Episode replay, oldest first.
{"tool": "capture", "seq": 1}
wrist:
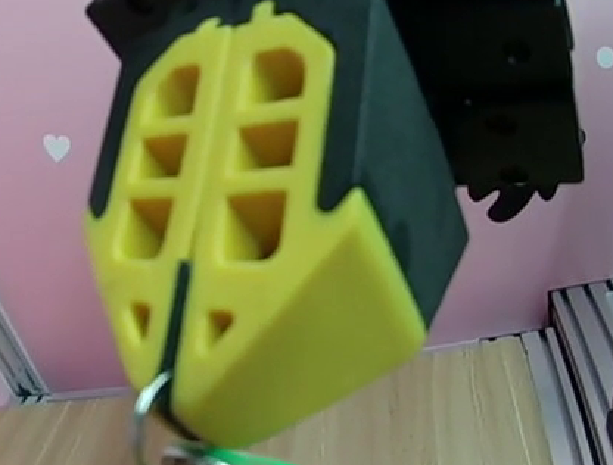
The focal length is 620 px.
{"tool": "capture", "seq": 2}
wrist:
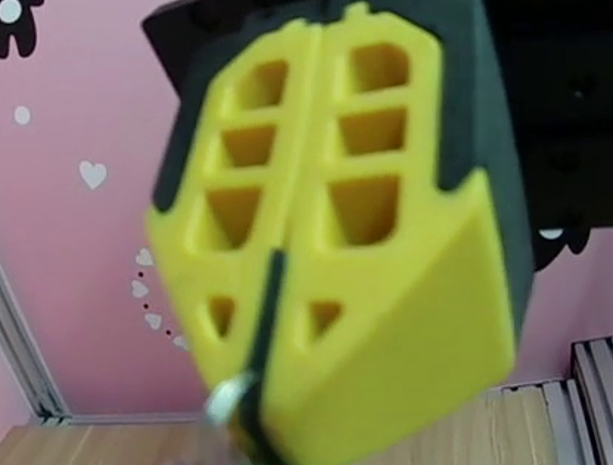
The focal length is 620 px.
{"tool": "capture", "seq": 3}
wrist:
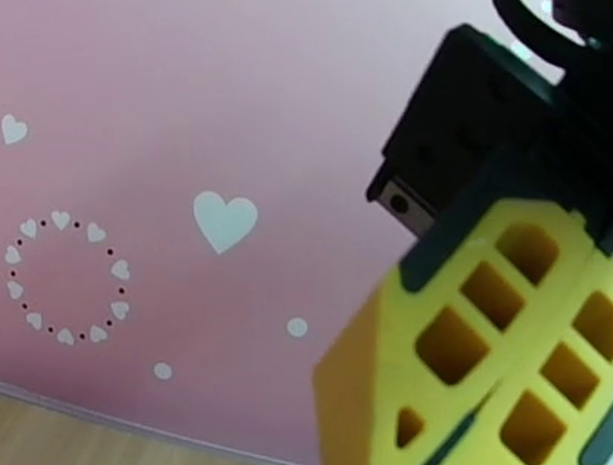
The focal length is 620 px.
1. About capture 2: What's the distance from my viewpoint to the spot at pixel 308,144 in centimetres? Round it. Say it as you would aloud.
eight centimetres
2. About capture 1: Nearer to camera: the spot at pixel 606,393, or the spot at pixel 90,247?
the spot at pixel 90,247
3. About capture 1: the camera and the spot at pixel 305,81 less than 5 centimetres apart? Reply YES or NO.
NO
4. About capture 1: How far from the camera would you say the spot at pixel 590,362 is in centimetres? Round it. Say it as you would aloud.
fifty-six centimetres
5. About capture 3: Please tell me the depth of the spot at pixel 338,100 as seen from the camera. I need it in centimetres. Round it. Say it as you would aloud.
sixty-one centimetres
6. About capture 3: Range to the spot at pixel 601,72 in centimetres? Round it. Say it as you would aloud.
twelve centimetres
